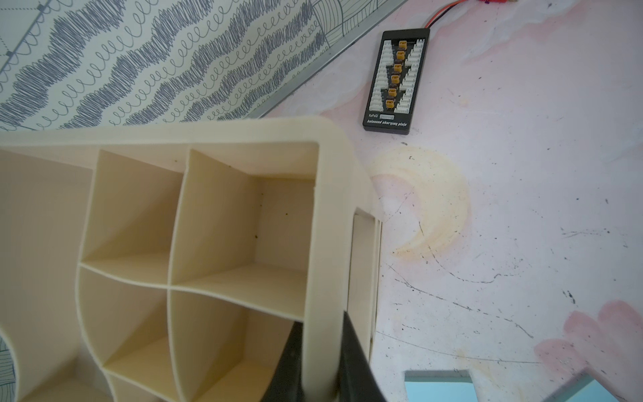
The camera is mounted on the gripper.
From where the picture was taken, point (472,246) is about 285 millimetres away.
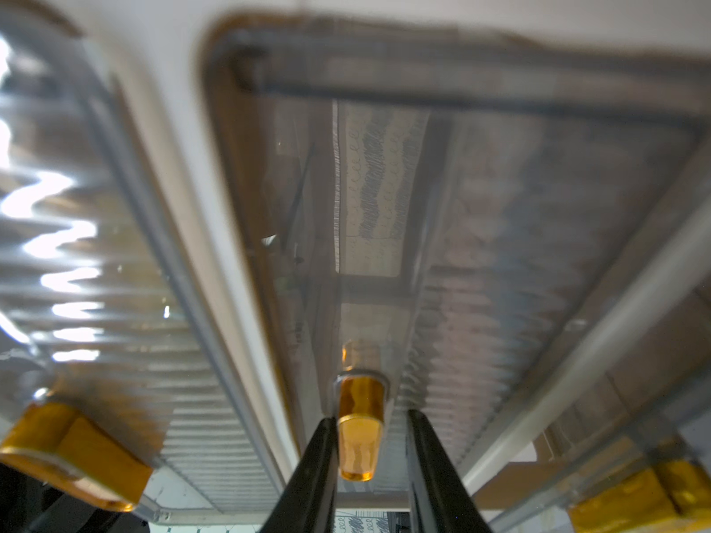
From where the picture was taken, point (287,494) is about 65 millimetres away.
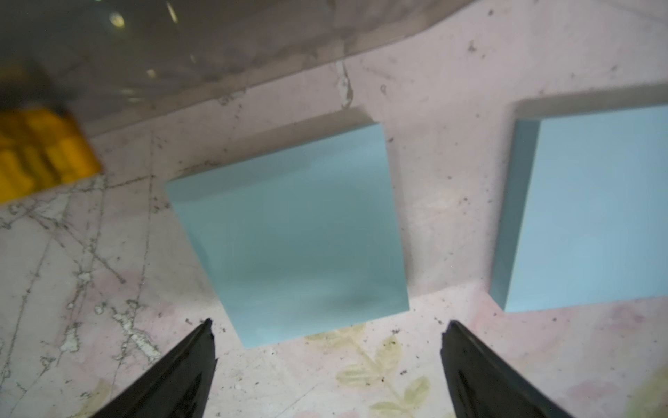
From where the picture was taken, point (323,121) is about 85 millimetres away.
